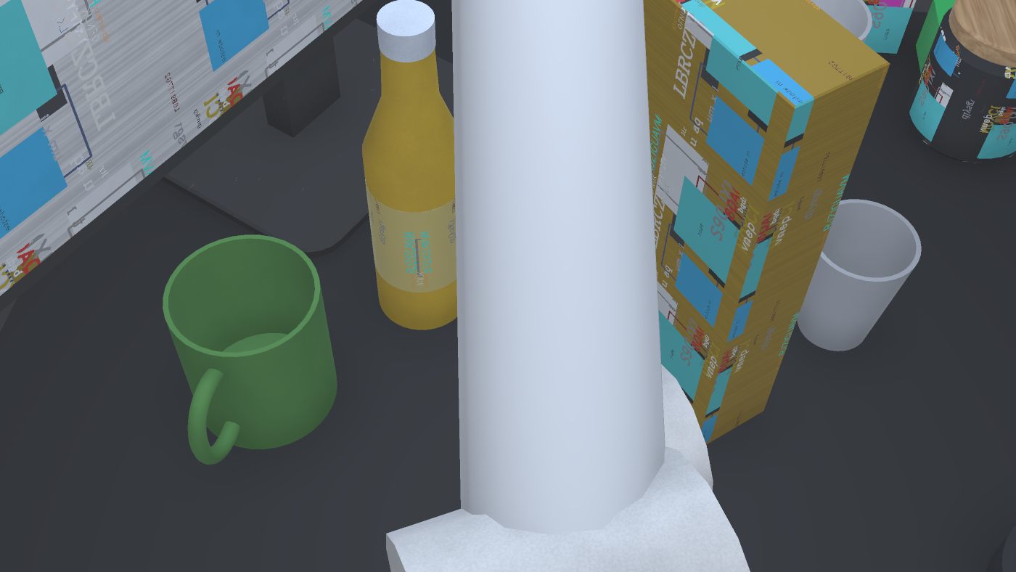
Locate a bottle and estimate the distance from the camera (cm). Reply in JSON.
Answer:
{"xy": [411, 174], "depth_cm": 63.5}

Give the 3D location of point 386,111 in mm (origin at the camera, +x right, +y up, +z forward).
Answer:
(-67, 96, 621)

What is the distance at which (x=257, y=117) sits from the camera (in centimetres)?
85.5

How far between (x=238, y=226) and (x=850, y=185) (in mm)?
445

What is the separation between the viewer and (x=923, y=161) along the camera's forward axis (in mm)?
853

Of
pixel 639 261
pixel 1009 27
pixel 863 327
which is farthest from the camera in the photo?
pixel 1009 27

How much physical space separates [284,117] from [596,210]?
0.542m

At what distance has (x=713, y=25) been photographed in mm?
504

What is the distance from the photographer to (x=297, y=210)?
79.6cm

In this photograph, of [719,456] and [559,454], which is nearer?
[559,454]

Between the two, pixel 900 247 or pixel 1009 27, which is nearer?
pixel 900 247

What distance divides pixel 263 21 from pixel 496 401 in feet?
1.571

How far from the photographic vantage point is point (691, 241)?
59.0 cm

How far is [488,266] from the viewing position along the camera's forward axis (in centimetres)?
33.7

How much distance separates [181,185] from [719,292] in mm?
417

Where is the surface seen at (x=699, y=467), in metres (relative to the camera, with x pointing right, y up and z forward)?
(0.091, -0.086, 0.537)

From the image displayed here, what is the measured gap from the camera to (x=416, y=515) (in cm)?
66.3

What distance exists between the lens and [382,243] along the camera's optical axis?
2.265 feet
